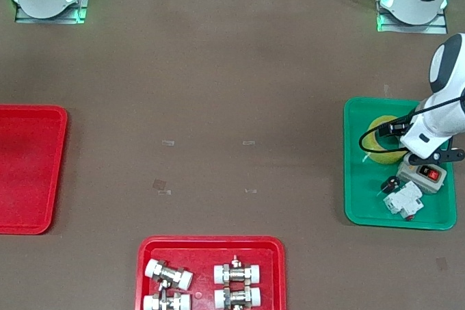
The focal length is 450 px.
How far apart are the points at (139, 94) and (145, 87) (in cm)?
2.8
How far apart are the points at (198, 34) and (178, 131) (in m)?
0.295
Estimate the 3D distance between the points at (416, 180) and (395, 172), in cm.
5.2
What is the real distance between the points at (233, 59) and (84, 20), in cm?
44.2
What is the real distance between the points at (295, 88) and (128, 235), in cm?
57.8
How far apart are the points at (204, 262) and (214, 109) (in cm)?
40.3
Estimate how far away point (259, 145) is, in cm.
114.4
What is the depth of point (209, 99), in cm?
119.0
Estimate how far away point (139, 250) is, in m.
1.034
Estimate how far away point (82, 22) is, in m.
1.264
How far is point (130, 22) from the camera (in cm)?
126.9
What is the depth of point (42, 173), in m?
1.116
